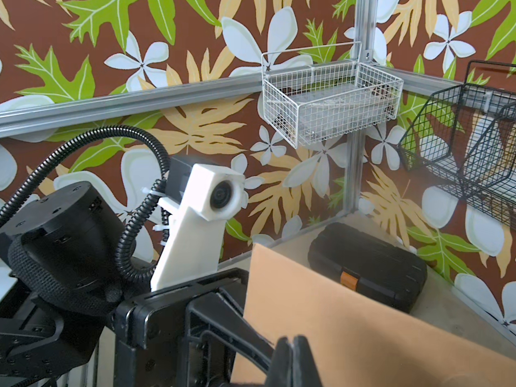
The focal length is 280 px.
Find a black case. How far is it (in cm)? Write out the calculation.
Pixel: (368, 268)
Opposite edges: (312, 240), (422, 289)
Apparent span = sqrt((422 - 312)^2 + (289 - 240)^2) = 120 px
Actual span ≈ 25.3 cm
Depth = focal length * actual span / apparent span = 280 * 25.3 / 120 = 59.0 cm
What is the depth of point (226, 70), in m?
0.572
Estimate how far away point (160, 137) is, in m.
0.565
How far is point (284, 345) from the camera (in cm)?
8.8
